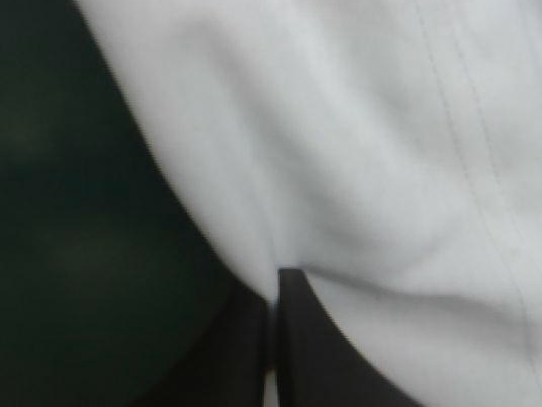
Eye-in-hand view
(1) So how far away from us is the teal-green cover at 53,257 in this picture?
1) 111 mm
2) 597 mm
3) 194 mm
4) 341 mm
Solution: 1) 111 mm
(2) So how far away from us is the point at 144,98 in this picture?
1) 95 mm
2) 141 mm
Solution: 1) 95 mm
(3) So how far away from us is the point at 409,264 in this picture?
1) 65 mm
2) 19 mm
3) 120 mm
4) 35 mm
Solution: 3) 120 mm
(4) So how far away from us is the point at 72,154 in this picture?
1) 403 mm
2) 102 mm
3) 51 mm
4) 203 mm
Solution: 2) 102 mm
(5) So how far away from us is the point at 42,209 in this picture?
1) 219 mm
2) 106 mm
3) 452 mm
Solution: 2) 106 mm
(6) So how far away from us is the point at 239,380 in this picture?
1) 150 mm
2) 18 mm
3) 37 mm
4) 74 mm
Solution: 4) 74 mm
